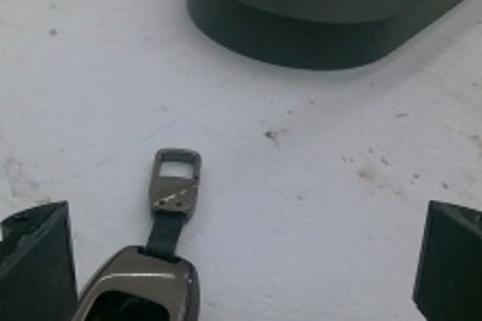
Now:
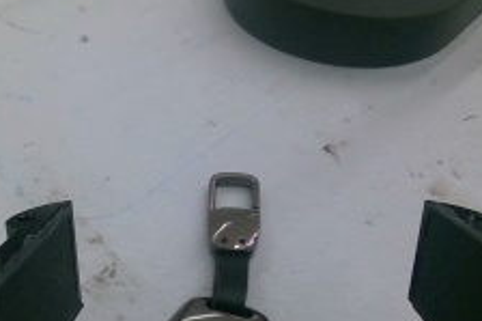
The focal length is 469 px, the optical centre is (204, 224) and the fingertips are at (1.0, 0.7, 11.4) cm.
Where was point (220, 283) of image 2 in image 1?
[154, 236]
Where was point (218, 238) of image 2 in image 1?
[157, 200]
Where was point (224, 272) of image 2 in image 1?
[160, 228]
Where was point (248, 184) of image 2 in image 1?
[191, 160]
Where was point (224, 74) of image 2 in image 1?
[180, 68]
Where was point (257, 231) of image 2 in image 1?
[194, 198]
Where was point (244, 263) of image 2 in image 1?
[179, 222]
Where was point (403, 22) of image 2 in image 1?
[351, 31]
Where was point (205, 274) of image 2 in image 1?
[143, 233]
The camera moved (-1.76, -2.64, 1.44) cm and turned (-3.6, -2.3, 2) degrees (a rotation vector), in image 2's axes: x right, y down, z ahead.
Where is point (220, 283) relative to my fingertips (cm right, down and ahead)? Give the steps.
In image 1: (154, 236)
Lens distortion: small
Corrected for the turn = (154, 236) rotated by (3.6, 2.3, -2) degrees = (173, 208)
Shift in y = 208 - 283 = -75 px
Pixels from centre = 208 - 224 = -16 px
Depth = (focal length * move down - pixels from centre * move ahead) / shift = (469 * (-2.64) - (-16) * 1.44) / (-75) = (-1238.16 - (-23.04)) / (-75) = -1215.12 / (-75) = 16.2 cm
Right of the camera = (x - centre x) * depth / focal length = (220 - 204) * 16.2 / 469 = 0.6 cm
Down from the camera = (y - centre y) * depth / focal length = (283 - 224) * 16.2 / 469 = 2.0 cm
Offset = (right, down, depth) - fingertips = (0.6, 2.0, 16.2) - (1.0, 0.7, 11.4) = (-0.4, 1.3, 4.8) cm
Between the fingers? no
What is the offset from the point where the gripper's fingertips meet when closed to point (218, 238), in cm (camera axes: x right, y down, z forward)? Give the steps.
In image 1: (157, 200)
Lens distortion: small
Corrected for the turn = (157, 200) rotated by (3.6, 2.3, -2) degrees = (174, 172)
Shift in y = 172 - 238 = -66 px
Pixels from centre = 172 - 224 = -52 px
Depth = (focal length * move down - pixels from centre * move ahead) / shift = (469 * (-2.64) - (-52) * 1.44) / (-66) = (-1238.16 - (-74.88)) / (-66) = -1163.28 / (-66) = 17.6 cm
Right of the camera = (x - centre x) * depth / focal length = (218 - 204) * 17.6 / 469 = 0.5 cm
Down from the camera = (y - centre y) * depth / focal length = (238 - 224) * 17.6 / 469 = 0.5 cm
Offset = (right, down, depth) - fingertips = (0.5, 0.5, 17.6) - (1.0, 0.7, 11.4) = (-0.5, -0.2, 6.2) cm
Between the fingers? no
